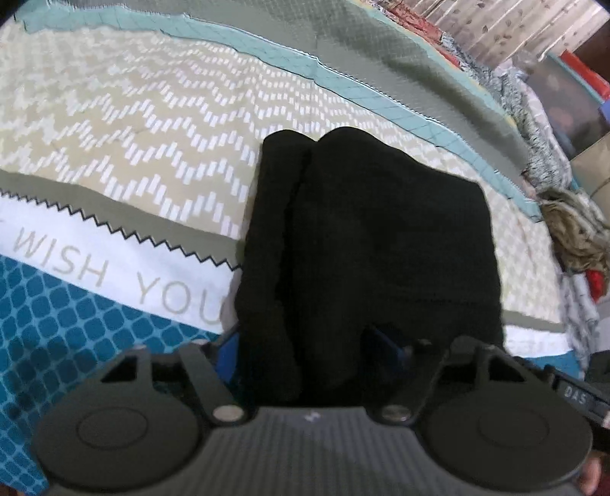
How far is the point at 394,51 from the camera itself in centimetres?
44.3

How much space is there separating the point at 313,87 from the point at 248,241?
262 millimetres

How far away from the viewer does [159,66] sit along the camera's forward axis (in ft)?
0.66

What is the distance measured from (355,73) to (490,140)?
433 mm

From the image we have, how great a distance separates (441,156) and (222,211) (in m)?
0.36

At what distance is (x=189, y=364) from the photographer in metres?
0.08

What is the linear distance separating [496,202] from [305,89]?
1.223ft

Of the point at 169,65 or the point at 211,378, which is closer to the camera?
the point at 211,378

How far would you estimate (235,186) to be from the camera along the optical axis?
188 millimetres

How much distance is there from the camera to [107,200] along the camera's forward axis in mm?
135

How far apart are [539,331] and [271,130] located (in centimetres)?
44.6

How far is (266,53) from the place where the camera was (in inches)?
12.10

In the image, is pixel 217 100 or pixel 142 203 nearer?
pixel 142 203

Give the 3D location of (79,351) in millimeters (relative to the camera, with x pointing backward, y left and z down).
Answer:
(-94, 109, 42)

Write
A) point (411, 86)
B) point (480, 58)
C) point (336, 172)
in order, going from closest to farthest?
point (336, 172), point (411, 86), point (480, 58)

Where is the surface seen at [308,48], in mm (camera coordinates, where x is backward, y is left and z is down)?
(-365, 6, -344)

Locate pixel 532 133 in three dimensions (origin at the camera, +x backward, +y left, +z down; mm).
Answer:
(-708, -790, -457)

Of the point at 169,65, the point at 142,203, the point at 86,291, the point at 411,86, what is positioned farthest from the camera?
the point at 411,86

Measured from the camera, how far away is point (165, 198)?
0.518 feet

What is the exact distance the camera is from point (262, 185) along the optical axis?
0.597ft

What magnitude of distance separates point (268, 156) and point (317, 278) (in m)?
0.10

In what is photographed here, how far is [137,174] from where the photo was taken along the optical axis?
0.15 metres

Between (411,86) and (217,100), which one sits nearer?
(217,100)
